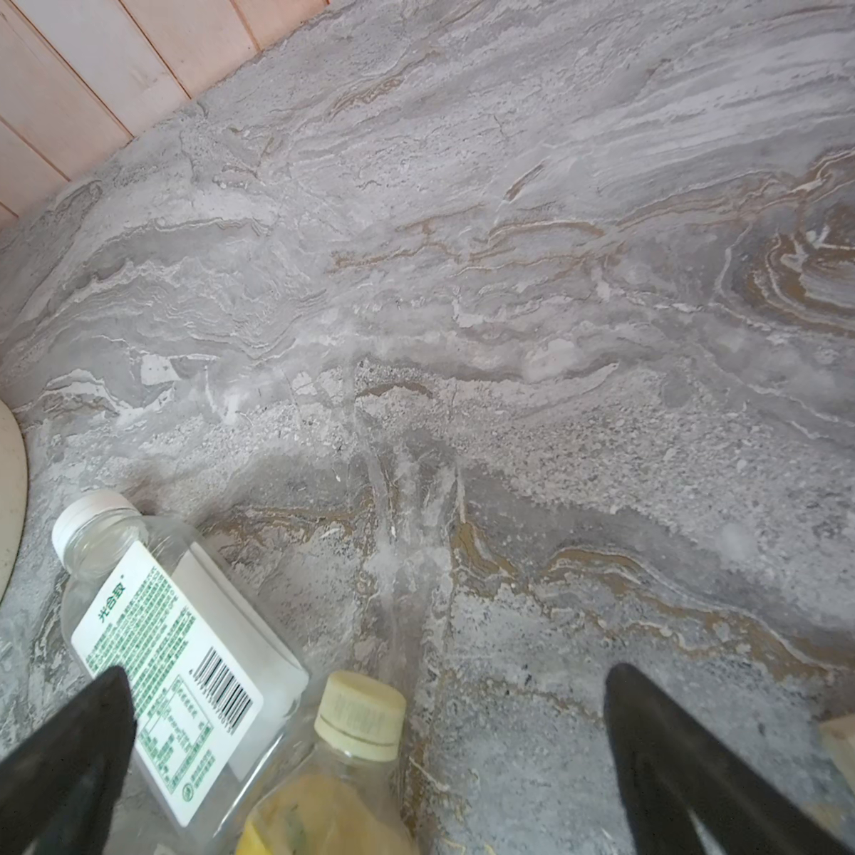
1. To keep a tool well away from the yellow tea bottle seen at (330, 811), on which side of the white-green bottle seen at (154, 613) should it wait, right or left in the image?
left
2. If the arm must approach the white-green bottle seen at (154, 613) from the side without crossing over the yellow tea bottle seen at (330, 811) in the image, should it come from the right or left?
left
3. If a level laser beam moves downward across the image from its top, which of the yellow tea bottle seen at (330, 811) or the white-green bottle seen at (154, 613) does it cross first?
the white-green bottle
